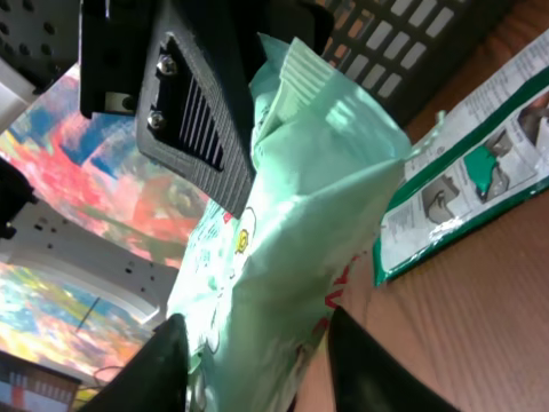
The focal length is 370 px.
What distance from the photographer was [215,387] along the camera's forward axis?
77 mm

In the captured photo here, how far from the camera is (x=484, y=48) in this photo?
1.240 ft

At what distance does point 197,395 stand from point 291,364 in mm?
23

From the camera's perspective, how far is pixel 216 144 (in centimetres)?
10.5

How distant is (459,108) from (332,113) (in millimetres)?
331

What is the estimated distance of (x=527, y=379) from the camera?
0.226 m

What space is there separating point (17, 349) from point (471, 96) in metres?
2.028

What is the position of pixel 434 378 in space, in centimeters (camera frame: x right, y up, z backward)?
(11.7, -12.7, -28.1)

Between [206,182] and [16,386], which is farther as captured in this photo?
[16,386]

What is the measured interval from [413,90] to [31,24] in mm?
361

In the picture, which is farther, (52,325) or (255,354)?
(52,325)

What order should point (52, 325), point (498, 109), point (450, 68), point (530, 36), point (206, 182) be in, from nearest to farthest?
point (206, 182), point (498, 109), point (530, 36), point (450, 68), point (52, 325)

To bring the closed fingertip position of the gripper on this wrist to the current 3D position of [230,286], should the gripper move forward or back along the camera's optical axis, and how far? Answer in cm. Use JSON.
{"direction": "back", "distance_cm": 2.3}

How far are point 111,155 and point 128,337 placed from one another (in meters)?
0.923

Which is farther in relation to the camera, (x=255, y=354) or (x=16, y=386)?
(x=16, y=386)

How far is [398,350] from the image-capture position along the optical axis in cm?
32.3

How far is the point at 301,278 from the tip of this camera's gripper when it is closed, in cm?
3.2

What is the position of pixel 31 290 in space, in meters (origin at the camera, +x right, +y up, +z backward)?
(-0.948, -0.328, -1.375)

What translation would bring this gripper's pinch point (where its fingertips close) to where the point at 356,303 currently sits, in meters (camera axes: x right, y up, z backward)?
(0.093, -0.070, -0.307)

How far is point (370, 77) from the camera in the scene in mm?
402

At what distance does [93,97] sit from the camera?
0.145 m

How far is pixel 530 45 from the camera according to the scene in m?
0.313

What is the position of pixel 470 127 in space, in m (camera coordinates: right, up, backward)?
(0.168, 0.067, -0.329)

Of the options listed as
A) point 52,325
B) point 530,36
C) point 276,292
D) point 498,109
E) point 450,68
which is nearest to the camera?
point 276,292

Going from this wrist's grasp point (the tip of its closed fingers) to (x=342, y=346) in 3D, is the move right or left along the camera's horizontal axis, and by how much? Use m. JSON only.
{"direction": "right", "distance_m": 0.021}

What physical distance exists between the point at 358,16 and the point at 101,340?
1681 millimetres

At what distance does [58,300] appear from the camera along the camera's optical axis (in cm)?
141.7
